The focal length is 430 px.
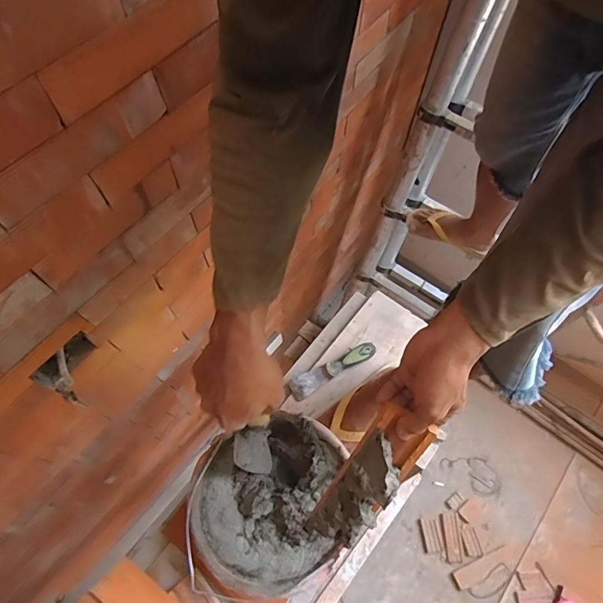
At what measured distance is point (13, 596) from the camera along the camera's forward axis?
1035mm

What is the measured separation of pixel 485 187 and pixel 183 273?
73.4 cm

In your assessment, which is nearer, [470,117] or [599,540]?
[470,117]

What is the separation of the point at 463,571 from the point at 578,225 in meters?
1.65

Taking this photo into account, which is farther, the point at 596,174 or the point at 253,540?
the point at 253,540

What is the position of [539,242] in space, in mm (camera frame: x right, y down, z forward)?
(201, -50, 361)

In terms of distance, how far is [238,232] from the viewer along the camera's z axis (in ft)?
1.24

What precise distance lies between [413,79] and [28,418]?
1.22 meters

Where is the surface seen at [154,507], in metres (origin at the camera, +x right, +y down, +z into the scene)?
(-0.421, 0.588, 1.221)

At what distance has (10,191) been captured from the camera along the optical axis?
0.44 meters

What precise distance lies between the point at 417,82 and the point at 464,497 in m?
1.50

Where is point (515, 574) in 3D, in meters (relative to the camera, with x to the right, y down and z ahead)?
(0.788, 1.003, 1.568)

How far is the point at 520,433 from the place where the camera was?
1.80 m

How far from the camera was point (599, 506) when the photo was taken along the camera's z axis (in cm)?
168.5

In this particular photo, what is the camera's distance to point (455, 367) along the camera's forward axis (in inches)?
15.62

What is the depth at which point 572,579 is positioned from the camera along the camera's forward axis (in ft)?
5.11

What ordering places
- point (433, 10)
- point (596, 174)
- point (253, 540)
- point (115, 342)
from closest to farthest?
point (596, 174) < point (253, 540) < point (115, 342) < point (433, 10)

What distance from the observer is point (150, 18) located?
448 mm

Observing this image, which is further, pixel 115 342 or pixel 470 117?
pixel 470 117

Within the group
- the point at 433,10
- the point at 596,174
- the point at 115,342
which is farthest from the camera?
the point at 433,10

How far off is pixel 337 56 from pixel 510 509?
1839 mm

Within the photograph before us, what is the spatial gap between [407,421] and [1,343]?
513mm

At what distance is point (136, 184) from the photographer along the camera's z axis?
578mm
